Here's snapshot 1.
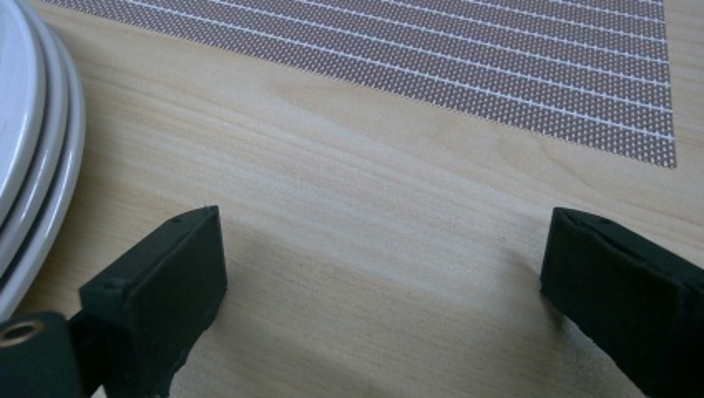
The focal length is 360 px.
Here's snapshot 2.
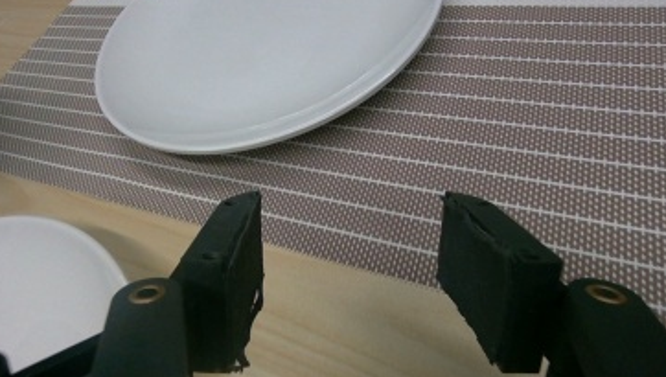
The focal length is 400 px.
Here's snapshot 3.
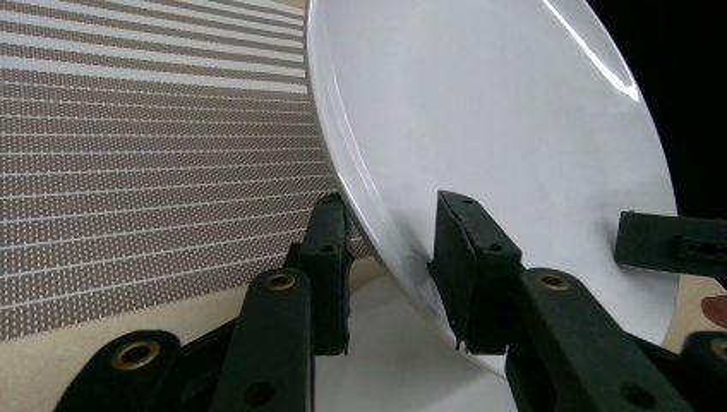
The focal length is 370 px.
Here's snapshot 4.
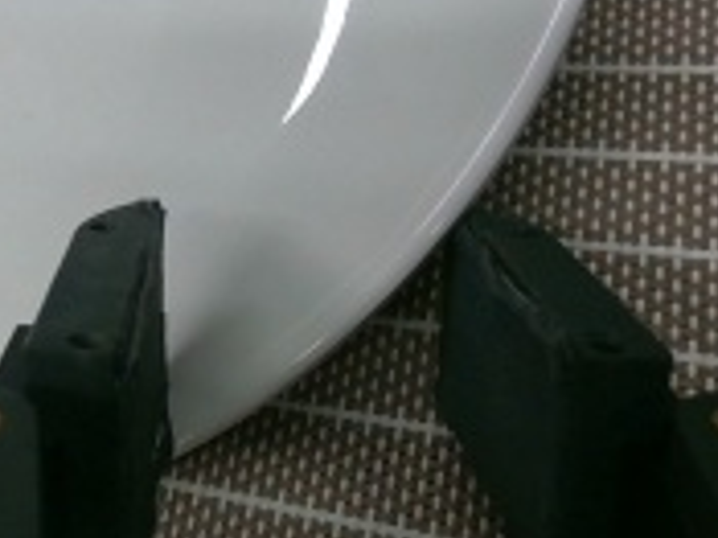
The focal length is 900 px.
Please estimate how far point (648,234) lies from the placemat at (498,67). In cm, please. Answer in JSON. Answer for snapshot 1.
{"result_cm": 7.6}
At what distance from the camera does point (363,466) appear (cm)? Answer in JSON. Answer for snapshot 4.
{"result_cm": 11.4}
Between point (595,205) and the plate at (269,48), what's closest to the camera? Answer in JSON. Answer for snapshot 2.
{"result": "point (595,205)"}
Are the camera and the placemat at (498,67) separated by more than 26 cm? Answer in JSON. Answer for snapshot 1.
{"result": false}
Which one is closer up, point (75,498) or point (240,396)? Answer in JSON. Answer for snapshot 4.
{"result": "point (75,498)"}
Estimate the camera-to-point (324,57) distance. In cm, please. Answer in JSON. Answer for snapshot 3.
{"result_cm": 9.5}
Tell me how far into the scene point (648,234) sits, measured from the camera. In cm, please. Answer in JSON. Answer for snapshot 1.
{"result_cm": 10.5}
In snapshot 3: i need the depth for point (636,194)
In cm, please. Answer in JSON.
{"result_cm": 18.9}
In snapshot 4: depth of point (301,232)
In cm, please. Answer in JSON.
{"result_cm": 9.7}
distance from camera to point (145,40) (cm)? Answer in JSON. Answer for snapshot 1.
{"result_cm": 14.5}
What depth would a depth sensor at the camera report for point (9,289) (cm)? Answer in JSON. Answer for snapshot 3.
{"result_cm": 13.7}
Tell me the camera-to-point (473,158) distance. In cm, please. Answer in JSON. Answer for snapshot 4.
{"result_cm": 8.9}
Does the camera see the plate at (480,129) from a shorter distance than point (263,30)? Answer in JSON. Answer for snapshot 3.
{"result": true}
